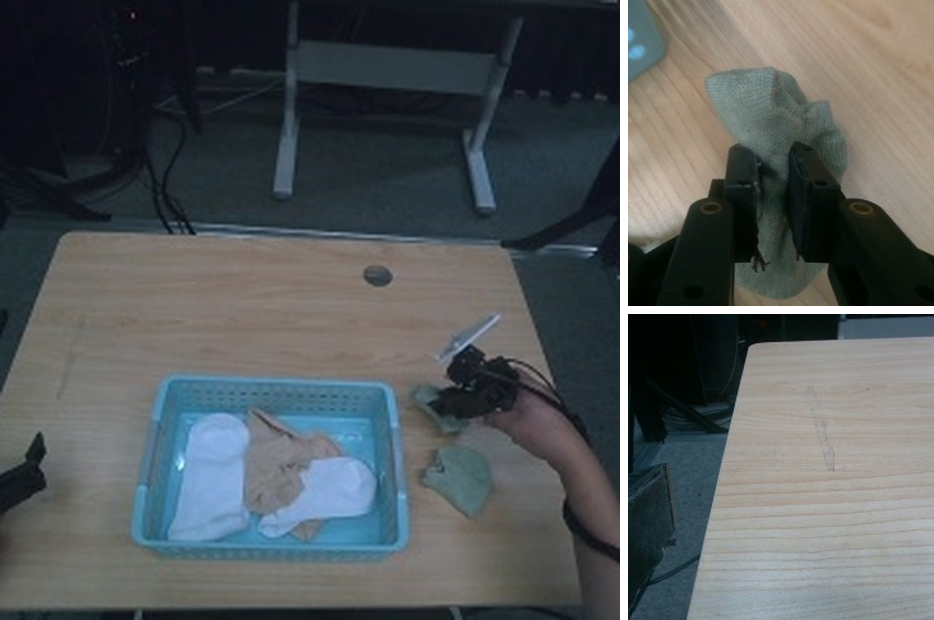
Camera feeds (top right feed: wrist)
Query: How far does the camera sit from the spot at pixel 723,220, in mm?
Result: 66 mm, roughly.
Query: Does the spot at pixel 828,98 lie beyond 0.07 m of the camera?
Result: yes
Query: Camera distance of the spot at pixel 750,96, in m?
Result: Approximately 0.097 m.
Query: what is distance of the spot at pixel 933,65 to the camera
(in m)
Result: Roughly 0.172 m from the viewpoint.
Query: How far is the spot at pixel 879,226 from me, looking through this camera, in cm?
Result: Roughly 6.8 cm.
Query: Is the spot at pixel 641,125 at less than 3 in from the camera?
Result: no
